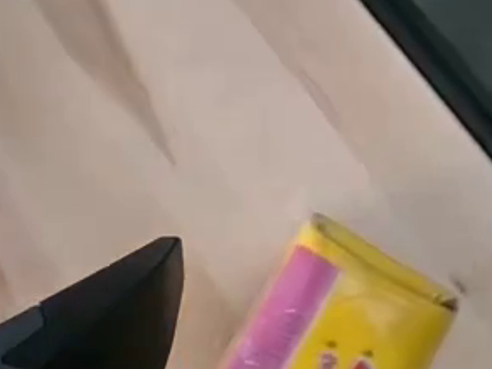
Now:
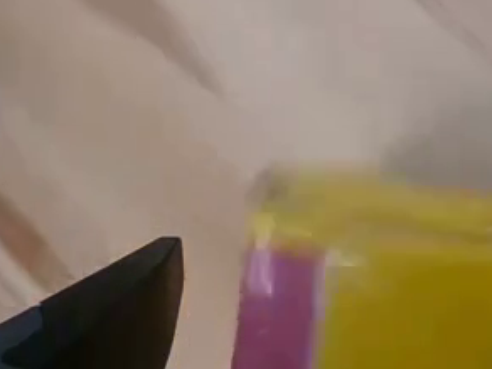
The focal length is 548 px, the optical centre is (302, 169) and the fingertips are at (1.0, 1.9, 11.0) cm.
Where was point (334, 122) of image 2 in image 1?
[256, 198]
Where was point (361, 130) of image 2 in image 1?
[276, 208]
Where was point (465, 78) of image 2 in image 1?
[356, 186]
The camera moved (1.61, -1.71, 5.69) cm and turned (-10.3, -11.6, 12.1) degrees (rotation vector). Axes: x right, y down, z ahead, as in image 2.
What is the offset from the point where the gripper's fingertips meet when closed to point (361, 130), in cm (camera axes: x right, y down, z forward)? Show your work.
Match in image 1: (276, 208)
Lens distortion: small
Corrected for the turn = (276, 208) rotated by (10.3, 11.6, -12.1) degrees = (386, 102)
Shift in y = 102 - 130 = -28 px
Pixels from centre = 102 - 169 = -67 px
Depth = (focal length * move down - pixels from centre * move ahead) / shift = (548 * (-1.71) - (-67) * 5.69) / (-28) = (-937.08 - (-381.23)) / (-28) = -555.85 / (-28) = 19.9 cm
Right of the camera = (x - centre x) * depth / focal length = (361 - 302) * 19.9 / 548 = 2.1 cm
Down from the camera = (y - centre y) * depth / focal length = (130 - 169) * 19.9 / 548 = -1.4 cm
From the fingertips = (right, down, depth) - fingertips = (2.1, -1.4, 19.9) - (1.0, 1.9, 11.0) = (1.1, -3.3, 8.9) cm
If I closed now, would that point be between the fingertips? no
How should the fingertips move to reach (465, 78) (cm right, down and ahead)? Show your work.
Match in image 1: (356, 186)
Lens distortion: small
Corrected for the turn = (356, 186) rotated by (10.3, 11.6, -12.1) degrees = (465, 61)
Shift in y = 61 - 78 = -17 px
Pixels from centre = 61 - 169 = -108 px
Depth = (focal length * move down - pixels from centre * move ahead) / shift = (548 * (-1.71) - (-108) * 5.69) / (-17) = (-937.08 - (-614.52)) / (-17) = -322.56 / (-17) = 19.0 cm
Right of the camera = (x - centre x) * depth / focal length = (465 - 302) * 19.0 / 548 = 5.7 cm
Down from the camera = (y - centre y) * depth / focal length = (78 - 169) * 19.0 / 548 = -3.2 cm
From the fingertips = (right, down, depth) - fingertips = (5.7, -3.2, 19.0) - (1.0, 1.9, 11.0) = (4.7, -5.1, 8.0) cm
If I closed now, would that point be between the fingertips? no
